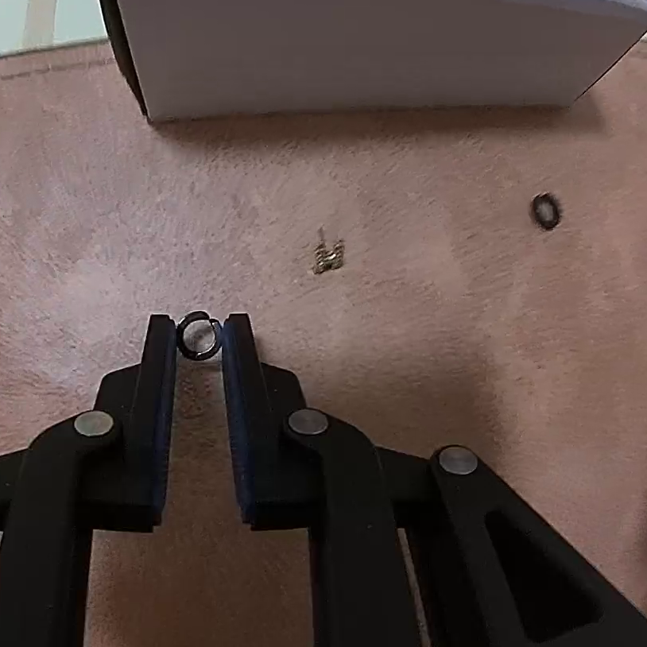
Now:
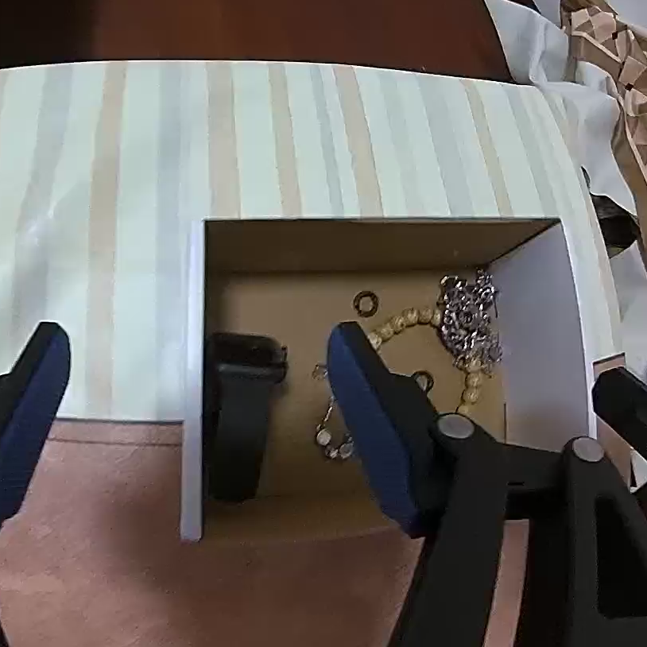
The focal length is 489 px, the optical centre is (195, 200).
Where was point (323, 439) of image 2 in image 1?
hidden
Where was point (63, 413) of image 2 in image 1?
out of view
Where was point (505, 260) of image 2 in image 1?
out of view
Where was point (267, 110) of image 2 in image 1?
out of view
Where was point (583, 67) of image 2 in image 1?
out of view
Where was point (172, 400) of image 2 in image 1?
hidden
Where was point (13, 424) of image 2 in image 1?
on the gripper
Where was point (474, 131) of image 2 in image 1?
out of view
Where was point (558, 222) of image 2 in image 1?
out of view
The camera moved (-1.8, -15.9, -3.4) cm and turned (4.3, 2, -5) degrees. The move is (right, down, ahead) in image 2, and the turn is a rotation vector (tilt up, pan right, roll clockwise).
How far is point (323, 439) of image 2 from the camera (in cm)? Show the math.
Match in image 1: hidden, so can't triangulate
Estimated depth ~ 21.0 cm
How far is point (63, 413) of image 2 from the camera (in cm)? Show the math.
Match in image 1: out of view, so can't triangulate
Estimated depth ~ 21.7 cm
